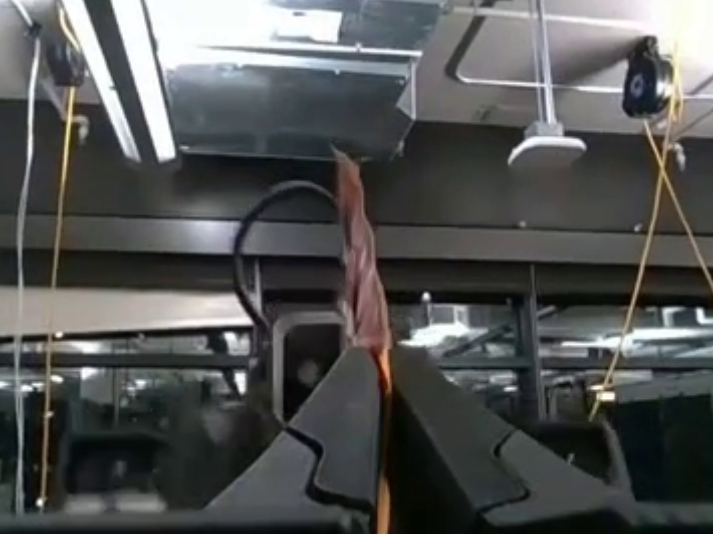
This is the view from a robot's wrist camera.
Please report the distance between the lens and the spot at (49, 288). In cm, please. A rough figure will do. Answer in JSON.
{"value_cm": 355}
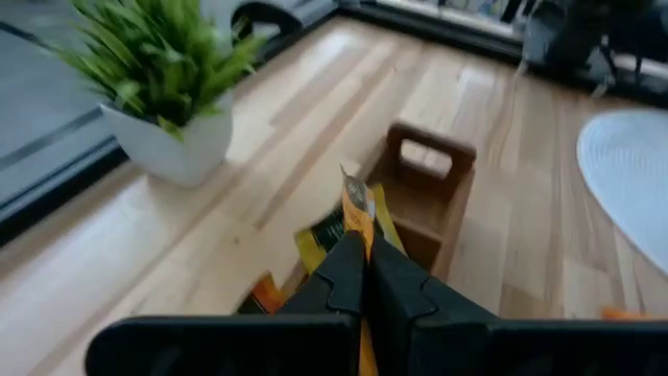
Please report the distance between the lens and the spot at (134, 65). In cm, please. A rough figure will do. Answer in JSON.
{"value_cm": 19}
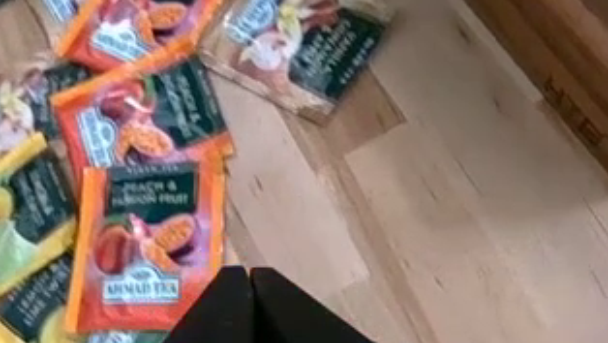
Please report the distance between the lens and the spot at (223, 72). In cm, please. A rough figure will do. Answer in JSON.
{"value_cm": 29}
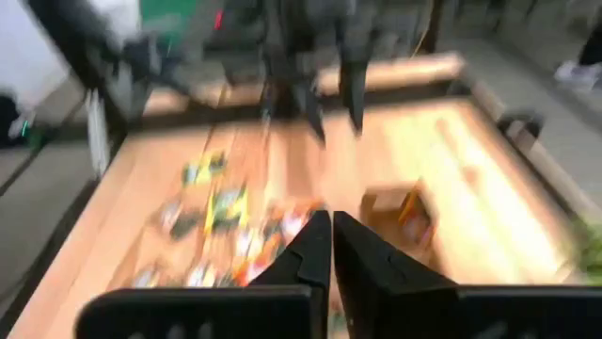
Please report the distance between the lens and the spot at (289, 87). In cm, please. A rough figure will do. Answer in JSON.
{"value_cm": 28}
